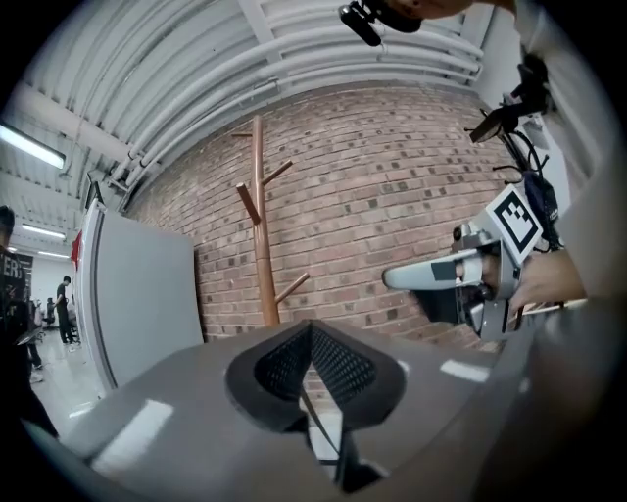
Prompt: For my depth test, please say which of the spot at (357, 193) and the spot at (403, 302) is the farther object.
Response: The spot at (357, 193).

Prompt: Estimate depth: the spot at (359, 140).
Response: 65.9 centimeters.

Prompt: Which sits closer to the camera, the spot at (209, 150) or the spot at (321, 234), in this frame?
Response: The spot at (321, 234).

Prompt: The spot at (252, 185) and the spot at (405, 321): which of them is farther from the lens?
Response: The spot at (405, 321).

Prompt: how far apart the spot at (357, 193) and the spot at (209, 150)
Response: 122.4 centimeters.

